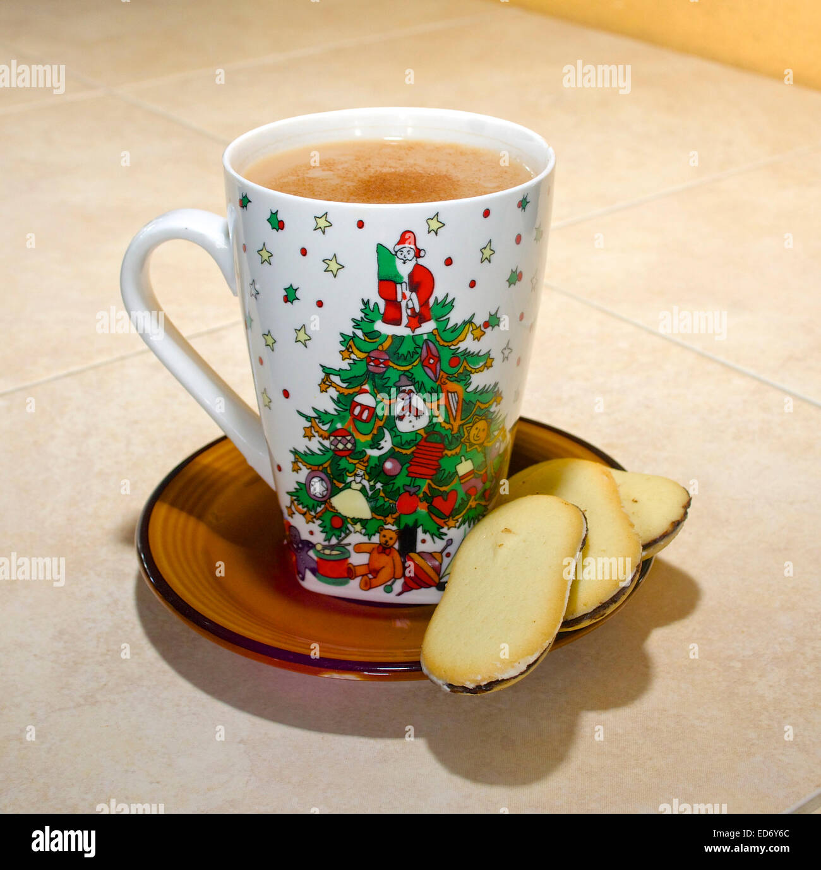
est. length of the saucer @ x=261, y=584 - 15 cm
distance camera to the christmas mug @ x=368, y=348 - 45 cm
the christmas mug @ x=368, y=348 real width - 11 cm
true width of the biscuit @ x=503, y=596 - 3 cm
